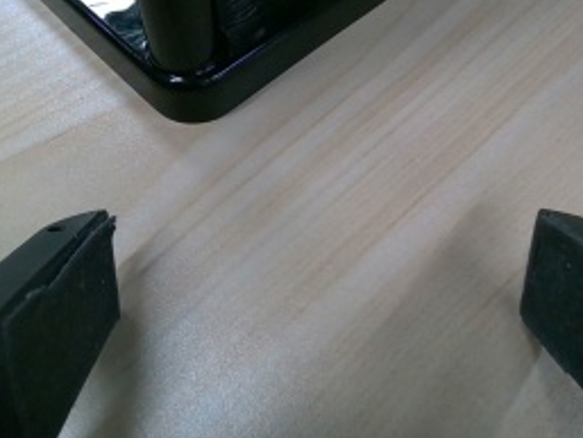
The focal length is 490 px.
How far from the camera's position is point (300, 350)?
98mm

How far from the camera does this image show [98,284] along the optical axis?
0.260 ft

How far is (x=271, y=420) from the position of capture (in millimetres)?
92

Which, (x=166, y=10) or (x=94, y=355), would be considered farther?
(x=166, y=10)

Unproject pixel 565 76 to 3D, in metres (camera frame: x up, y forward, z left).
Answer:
(0.038, 0.133, -0.073)

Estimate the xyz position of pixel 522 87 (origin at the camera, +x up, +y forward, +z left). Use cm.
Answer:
(3.5, 13.0, -6.1)

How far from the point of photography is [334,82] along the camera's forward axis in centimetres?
12.8

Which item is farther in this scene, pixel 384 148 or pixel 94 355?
pixel 384 148

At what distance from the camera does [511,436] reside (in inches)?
3.68

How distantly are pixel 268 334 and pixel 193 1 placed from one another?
0.070m

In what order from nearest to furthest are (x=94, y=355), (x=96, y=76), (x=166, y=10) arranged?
(x=94, y=355), (x=166, y=10), (x=96, y=76)

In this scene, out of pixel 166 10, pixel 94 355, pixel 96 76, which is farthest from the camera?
pixel 96 76

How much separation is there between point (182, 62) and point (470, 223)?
0.245ft

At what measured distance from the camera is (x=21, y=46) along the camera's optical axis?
130 mm

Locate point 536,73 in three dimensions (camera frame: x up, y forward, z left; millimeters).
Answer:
(39, 133, -65)

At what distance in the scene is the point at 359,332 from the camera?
100 millimetres

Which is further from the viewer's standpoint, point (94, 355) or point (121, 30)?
point (121, 30)

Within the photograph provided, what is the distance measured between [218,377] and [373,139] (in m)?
0.066

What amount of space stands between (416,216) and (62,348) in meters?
0.077

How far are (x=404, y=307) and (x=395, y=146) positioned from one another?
0.131 feet

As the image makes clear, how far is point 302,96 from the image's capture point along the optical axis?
0.413 feet

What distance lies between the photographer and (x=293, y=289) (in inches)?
4.08

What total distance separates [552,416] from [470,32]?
9.9 centimetres
